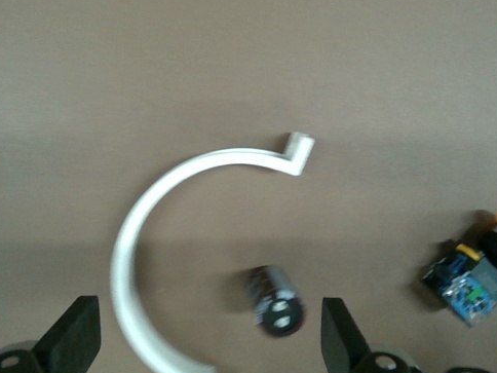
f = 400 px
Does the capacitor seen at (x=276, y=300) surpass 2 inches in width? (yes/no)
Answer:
No.
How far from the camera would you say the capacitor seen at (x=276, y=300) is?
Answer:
The camera is separated from the capacitor seen at (x=276, y=300) by 0.229 metres.
